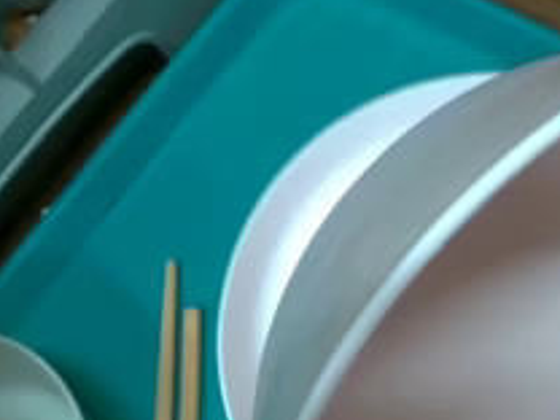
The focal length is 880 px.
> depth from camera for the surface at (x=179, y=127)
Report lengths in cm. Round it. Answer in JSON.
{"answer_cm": 37}
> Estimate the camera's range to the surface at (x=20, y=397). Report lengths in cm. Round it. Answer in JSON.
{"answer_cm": 33}
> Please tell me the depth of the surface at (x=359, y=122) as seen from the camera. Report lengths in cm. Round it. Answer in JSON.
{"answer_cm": 33}
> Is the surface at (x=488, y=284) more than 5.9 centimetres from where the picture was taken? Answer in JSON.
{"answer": true}
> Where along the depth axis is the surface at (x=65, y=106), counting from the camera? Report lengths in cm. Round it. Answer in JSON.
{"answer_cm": 35}
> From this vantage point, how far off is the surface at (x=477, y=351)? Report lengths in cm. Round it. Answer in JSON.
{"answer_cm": 12}
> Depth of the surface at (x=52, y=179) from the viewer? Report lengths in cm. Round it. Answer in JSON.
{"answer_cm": 36}
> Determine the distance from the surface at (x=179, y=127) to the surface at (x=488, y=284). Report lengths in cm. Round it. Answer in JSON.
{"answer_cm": 27}
